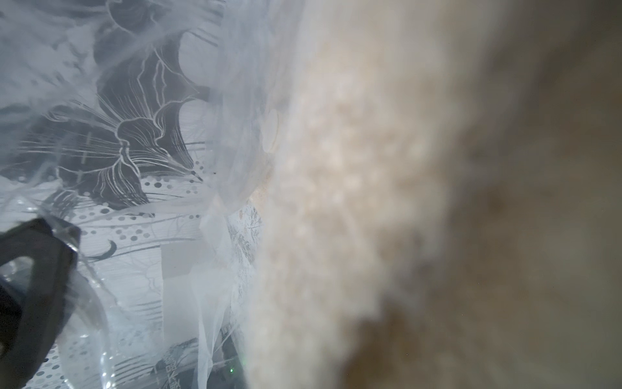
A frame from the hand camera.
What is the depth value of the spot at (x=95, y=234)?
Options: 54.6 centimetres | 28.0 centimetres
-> 54.6 centimetres
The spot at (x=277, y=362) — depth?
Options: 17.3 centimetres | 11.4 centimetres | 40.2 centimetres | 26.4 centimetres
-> 26.4 centimetres
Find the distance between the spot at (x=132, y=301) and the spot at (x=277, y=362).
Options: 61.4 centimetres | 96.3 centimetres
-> 61.4 centimetres
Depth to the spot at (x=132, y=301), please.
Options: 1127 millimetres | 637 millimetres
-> 637 millimetres
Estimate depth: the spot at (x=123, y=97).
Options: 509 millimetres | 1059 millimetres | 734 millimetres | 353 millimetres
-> 509 millimetres
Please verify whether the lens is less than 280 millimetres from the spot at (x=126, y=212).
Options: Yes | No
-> No
